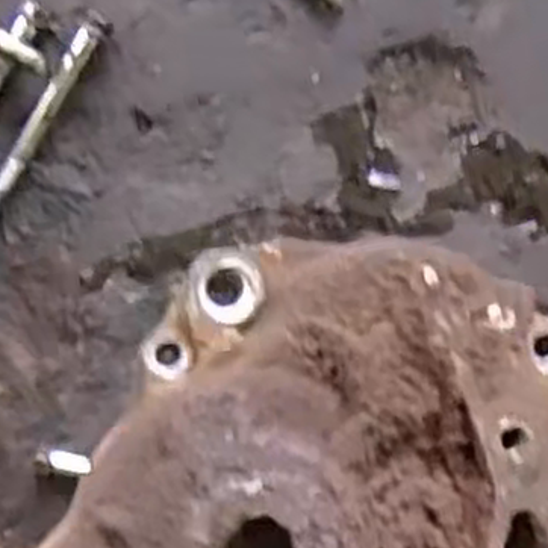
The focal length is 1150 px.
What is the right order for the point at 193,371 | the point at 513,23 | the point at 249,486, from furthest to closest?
the point at 513,23, the point at 193,371, the point at 249,486

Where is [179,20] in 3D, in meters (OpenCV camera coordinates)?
(-0.026, -0.070, 0.316)

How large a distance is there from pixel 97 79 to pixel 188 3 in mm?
33

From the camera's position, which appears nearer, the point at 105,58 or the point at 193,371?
the point at 193,371

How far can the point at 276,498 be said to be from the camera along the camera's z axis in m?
0.241

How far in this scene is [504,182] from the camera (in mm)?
316

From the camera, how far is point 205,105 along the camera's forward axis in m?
0.319

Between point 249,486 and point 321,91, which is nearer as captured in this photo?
point 249,486

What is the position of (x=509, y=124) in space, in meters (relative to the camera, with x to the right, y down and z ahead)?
(0.065, -0.041, 0.316)

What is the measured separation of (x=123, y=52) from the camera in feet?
1.040

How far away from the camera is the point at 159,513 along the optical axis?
23.9cm

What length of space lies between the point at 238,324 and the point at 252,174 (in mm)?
63

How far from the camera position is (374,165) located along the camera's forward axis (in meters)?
0.318

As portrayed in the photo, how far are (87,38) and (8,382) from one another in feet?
0.324

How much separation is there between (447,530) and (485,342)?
0.135ft

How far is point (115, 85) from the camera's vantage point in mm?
318

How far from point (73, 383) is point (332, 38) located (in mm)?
121

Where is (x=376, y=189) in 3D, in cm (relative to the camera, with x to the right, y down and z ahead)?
(2.8, -2.3, 31.7)

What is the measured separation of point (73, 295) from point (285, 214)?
6.4 centimetres

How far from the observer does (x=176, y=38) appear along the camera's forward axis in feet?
1.040

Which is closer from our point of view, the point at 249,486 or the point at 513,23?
the point at 249,486

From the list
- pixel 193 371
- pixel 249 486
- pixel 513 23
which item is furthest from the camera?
pixel 513 23

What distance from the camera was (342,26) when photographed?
31.4 centimetres
